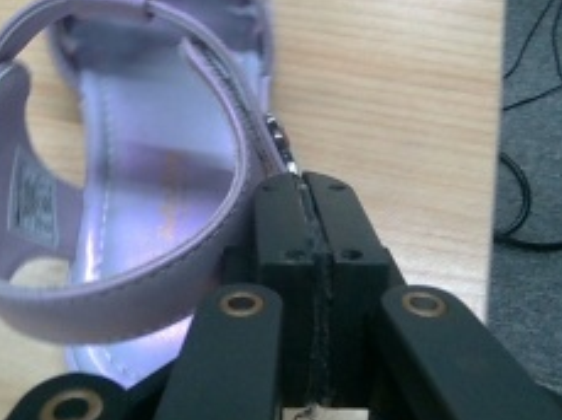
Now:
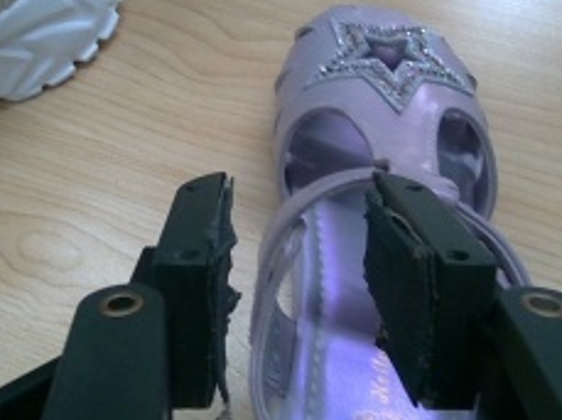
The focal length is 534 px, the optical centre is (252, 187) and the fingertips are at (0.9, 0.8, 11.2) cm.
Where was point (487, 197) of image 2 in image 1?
[266, 48]
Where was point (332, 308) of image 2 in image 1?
[122, 170]
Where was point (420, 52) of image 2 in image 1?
out of view
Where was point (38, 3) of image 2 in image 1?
out of view
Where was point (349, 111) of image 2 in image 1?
out of view
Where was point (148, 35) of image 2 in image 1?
out of view
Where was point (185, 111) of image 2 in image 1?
out of view
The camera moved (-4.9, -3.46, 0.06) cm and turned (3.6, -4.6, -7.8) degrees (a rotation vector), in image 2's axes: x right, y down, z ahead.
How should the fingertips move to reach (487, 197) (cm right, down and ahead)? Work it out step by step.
Same point in image 1: (266, 48)
Lens distortion: small
Without the rotation = (266, 48) rotated by (-3.6, 4.6, 7.8) degrees = (325, 88)
Shift in x = 325 - 487 = -162 px
Pixels from centre = 325 - 252 = 73 px
Depth = (focal length * move right - pixels from centre * move ahead) / shift = (534 * (-4.9) - 73 * 0.06) / (-162) = (-2616.6 - 4.38) / (-162) = -2620.98 / (-162) = 16.2 cm
Right of the camera = (x - centre x) * depth / focal length = (487 - 252) * 16.2 / 534 = 7.1 cm
Down from the camera = (y - centre y) * depth / focal length = (197 - 187) * 16.2 / 534 = 0.3 cm
Offset = (right, down, depth) - fingertips = (7.1, 0.3, 16.2) - (0.9, 0.8, 11.2) = (6.2, -0.5, 5.0) cm
Is that point where the fingertips would close? no
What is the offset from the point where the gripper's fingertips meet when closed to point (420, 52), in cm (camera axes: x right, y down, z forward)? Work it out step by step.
Same point in image 1: out of view, so can't triangulate
Depth ≈ 15.5 cm
Right of the camera = (x - centre x) * depth / focal length = (420 - 252) * 15.5 / 534 = 4.9 cm
Down from the camera = (y - centre y) * depth / focal length = (52 - 187) * 15.5 / 534 = -3.9 cm
Offset = (right, down, depth) - fingertips = (4.9, -3.9, 15.5) - (0.9, 0.8, 11.2) = (4.0, -4.7, 4.3) cm
Is that point where the fingertips would close? no
